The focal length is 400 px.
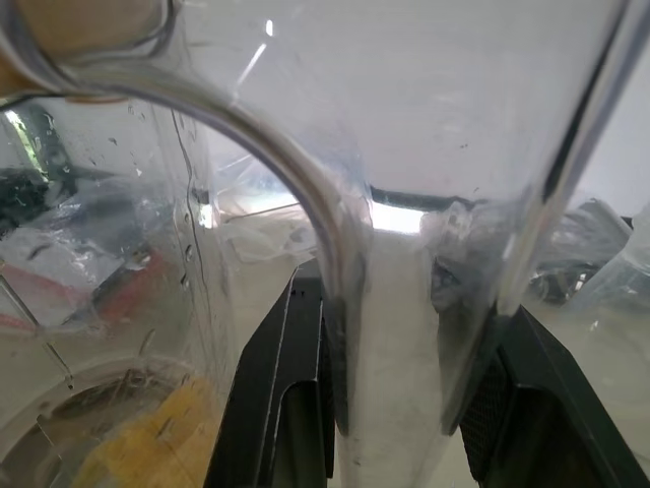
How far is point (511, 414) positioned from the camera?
0.06 m

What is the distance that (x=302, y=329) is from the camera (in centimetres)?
6.7

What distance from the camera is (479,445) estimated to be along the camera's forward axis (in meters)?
0.07

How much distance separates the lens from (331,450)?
0.238 feet

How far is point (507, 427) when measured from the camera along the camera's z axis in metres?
0.06

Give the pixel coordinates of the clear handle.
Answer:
(304,193)

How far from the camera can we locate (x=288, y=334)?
0.220 ft
